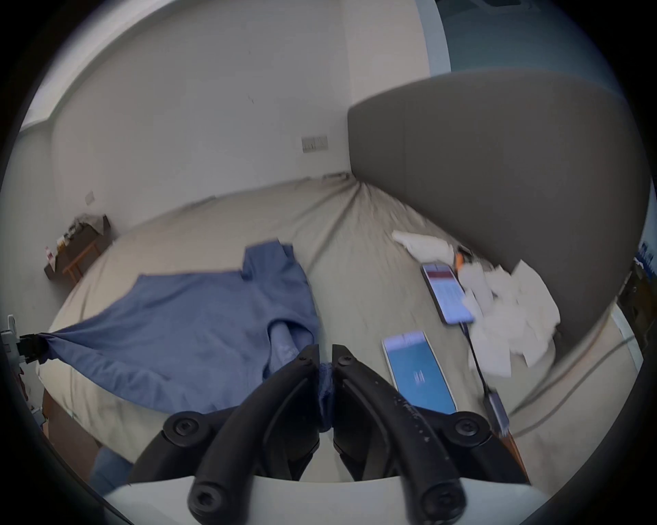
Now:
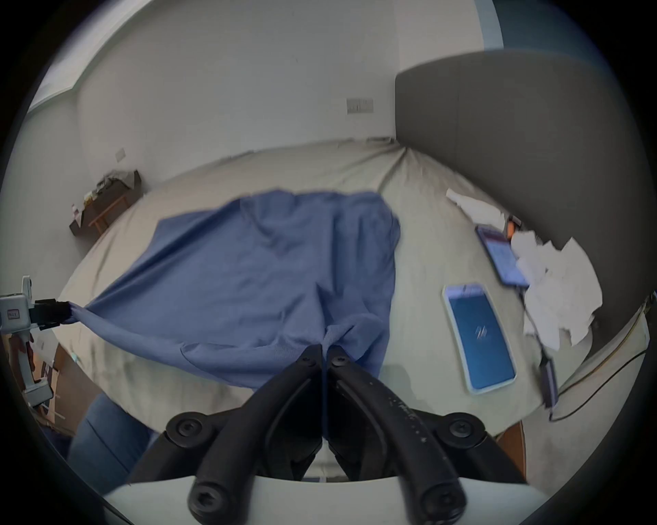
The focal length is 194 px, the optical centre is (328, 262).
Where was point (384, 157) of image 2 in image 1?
[338, 198]
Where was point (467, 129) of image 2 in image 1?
[414, 163]
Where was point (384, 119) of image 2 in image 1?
[338, 154]
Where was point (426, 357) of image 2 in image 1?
hidden
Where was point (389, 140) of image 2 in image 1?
[344, 175]
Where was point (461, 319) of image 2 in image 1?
[399, 367]
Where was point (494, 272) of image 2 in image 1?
[437, 313]
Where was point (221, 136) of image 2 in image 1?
[184, 181]
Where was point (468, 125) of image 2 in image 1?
[414, 159]
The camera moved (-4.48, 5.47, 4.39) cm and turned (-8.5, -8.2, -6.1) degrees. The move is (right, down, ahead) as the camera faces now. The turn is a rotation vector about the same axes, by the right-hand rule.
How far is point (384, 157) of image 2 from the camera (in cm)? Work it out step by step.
In image 1: (338, 198)
Lens distortion: too large to triangulate
Estimated depth: about 74.8 cm
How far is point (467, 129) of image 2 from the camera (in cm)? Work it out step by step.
In image 1: (414, 163)
Lens distortion: too large to triangulate
Estimated depth: about 43.9 cm
